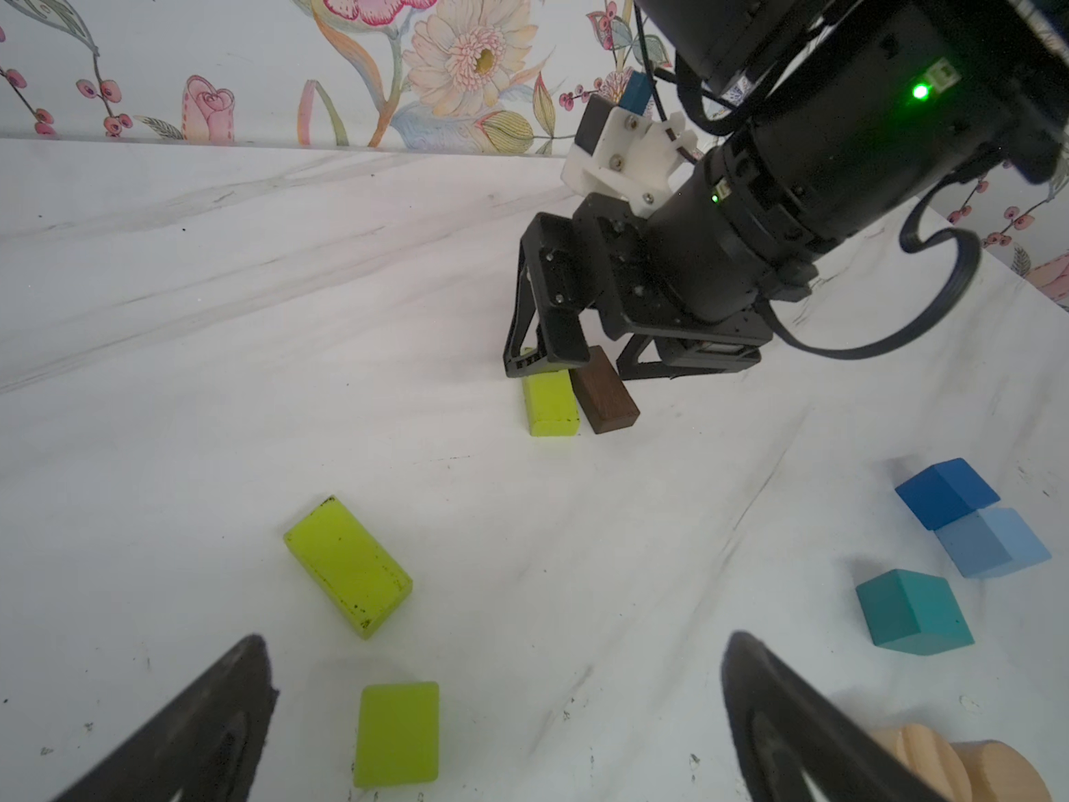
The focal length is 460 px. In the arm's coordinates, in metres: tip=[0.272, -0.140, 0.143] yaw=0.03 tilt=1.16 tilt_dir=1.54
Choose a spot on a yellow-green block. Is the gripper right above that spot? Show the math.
Yellow-green block: pixel (343, 557)
Where the gripper would land: (447, 739)
Offset right in the picture ~ -0.055 m
Offset up in the picture ~ 0.066 m
Picture right, in the arm's axes = (cos(yaw), sin(yaw)) = (cos(0.03), sin(0.03)) = (1.000, 0.030)
Picture up, in the arm's axes = (-sin(yaw), cos(yaw)) = (-0.030, 1.000)
Move = offset right * picture right + offset up * picture up = -0.055 * (1.000, 0.030) + 0.066 * (-0.030, 1.000) = (-0.057, 0.064) m
Goal = tip + move = (0.272, -0.140) + (-0.057, 0.064) = (0.215, -0.076) m
Distance to move = sqrt((-0.057)**2 + 0.064**2) = 0.086 m
Lined up (within 0.02 m)? 0.086 >= 0.02, so no
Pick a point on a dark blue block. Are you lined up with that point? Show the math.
Dark blue block: pixel (945, 491)
Where the gripper would land: (447, 739)
Offset right in the picture ~ 0.304 m
Offset up in the picture ~ 0.119 m
Picture right, in the arm's axes = (cos(yaw), sin(yaw)) = (cos(0.03), sin(0.03)) = (1.000, 0.030)
Picture up, in the arm's axes = (-sin(yaw), cos(yaw)) = (-0.030, 1.000)
Move = offset right * picture right + offset up * picture up = 0.304 * (1.000, 0.030) + 0.119 * (-0.030, 1.000) = (0.300, 0.128) m
Goal = tip + move = (0.272, -0.140) + (0.300, 0.128) = (0.572, -0.012) m
Distance to move = sqrt(0.300**2 + 0.128**2) = 0.326 m
Lined up (within 0.02 m)? 0.326 >= 0.02, so no
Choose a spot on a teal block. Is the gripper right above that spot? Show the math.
Teal block: pixel (909, 605)
Where the gripper would land: (447, 739)
Offset right in the picture ~ 0.230 m
Offset up in the picture ~ 0.051 m
Picture right, in the arm's axes = (cos(yaw), sin(yaw)) = (cos(0.03), sin(0.03)) = (1.000, 0.030)
Picture up, in the arm's axes = (-sin(yaw), cos(yaw)) = (-0.030, 1.000)
Move = offset right * picture right + offset up * picture up = 0.230 * (1.000, 0.030) + 0.051 * (-0.030, 1.000) = (0.228, 0.058) m
Goal = tip + move = (0.272, -0.140) + (0.228, 0.058) = (0.500, -0.082) m
Distance to move = sqrt(0.228**2 + 0.058**2) = 0.235 m
Lined up (within 0.02 m)? 0.235 >= 0.02, so no
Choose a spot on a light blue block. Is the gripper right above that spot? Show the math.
Light blue block: pixel (991, 542)
Where the gripper would land: (447, 739)
Offset right in the picture ~ 0.312 m
Offset up in the picture ~ 0.088 m
Picture right, in the arm's axes = (cos(yaw), sin(yaw)) = (cos(0.03), sin(0.03)) = (1.000, 0.030)
Picture up, in the arm's axes = (-sin(yaw), cos(yaw)) = (-0.030, 1.000)
Move = offset right * picture right + offset up * picture up = 0.312 * (1.000, 0.030) + 0.088 * (-0.030, 1.000) = (0.309, 0.097) m
Goal = tip + move = (0.272, -0.140) + (0.309, 0.097) = (0.581, -0.043) m
Distance to move = sqrt(0.309**2 + 0.097**2) = 0.324 m
Lined up (within 0.02 m)? 0.324 >= 0.02, so no
